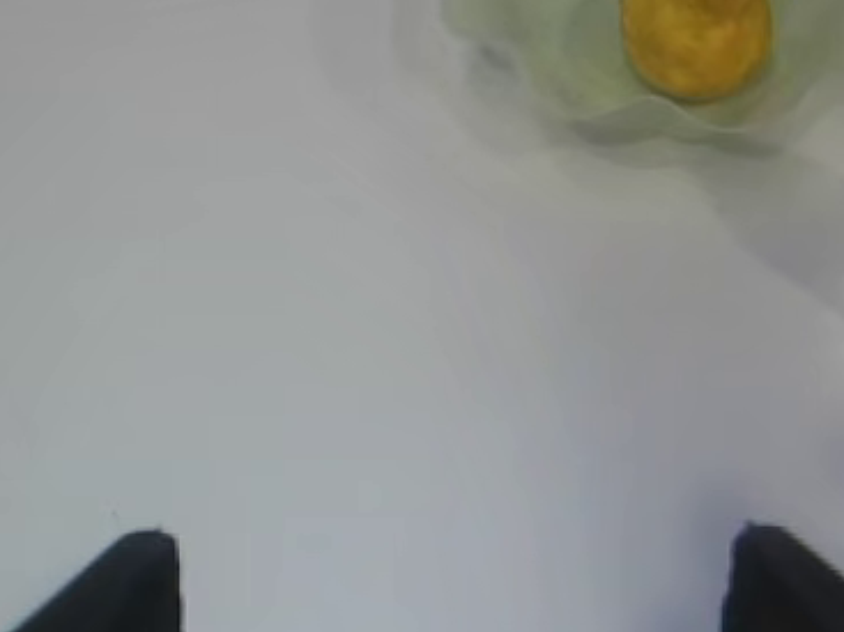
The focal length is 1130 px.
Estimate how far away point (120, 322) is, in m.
0.485
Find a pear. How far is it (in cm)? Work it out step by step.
Position in the image: (693, 3)
Endpoints: (621, 18), (769, 4)
Span in pixels = sqrt((769 - 621)**2 + (18 - 4)**2) = 149 px
Physical span ~ 6.5 cm
Depth = focal length * physical span / span in pixels = 1130 * 6.5 / 149 = 49.3 cm
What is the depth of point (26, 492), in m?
0.444
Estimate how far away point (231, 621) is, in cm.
41.2
